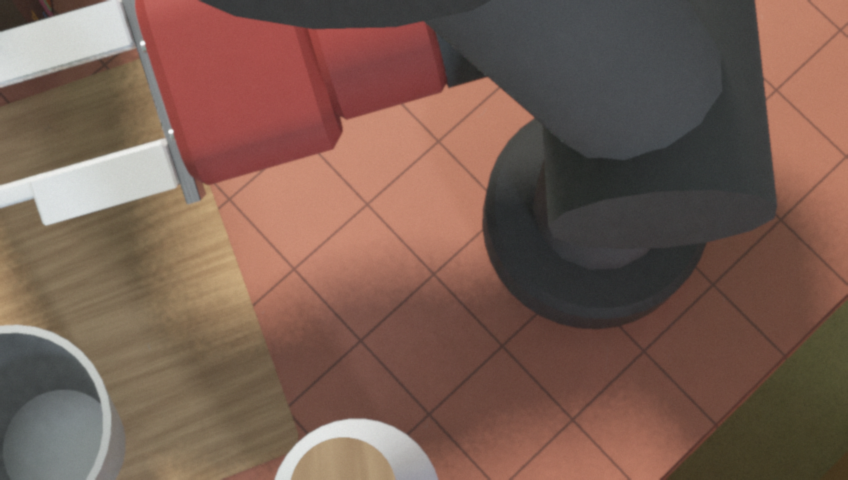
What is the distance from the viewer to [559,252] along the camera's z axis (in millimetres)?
570

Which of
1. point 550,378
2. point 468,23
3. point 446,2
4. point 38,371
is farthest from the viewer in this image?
point 550,378

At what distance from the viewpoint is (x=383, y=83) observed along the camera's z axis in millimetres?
476

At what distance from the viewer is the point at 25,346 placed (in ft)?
1.73

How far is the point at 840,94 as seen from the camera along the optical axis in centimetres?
63.2

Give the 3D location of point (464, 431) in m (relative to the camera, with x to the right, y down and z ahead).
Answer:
(0.019, 0.088, 0.589)

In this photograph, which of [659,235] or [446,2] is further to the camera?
[659,235]

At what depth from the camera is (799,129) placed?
627mm

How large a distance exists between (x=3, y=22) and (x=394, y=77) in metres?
0.20

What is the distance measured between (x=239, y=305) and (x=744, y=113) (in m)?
0.27

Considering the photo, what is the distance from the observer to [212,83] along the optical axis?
0.47 metres

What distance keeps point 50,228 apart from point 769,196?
0.35 metres

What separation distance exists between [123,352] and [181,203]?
0.08 meters

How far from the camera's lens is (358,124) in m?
0.62

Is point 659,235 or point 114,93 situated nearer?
point 659,235

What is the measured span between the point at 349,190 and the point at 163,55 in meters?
0.17

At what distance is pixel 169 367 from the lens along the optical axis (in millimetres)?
594

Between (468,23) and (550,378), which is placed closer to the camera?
(468,23)

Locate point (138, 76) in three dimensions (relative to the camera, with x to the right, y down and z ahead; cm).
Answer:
(-14.1, -8.0, 62.9)

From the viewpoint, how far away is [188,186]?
1.623ft

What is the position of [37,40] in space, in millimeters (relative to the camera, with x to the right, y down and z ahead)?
(-145, -75, 478)

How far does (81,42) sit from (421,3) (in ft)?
0.83

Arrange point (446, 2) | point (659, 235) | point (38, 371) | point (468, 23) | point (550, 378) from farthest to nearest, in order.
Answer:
1. point (550, 378)
2. point (38, 371)
3. point (659, 235)
4. point (468, 23)
5. point (446, 2)
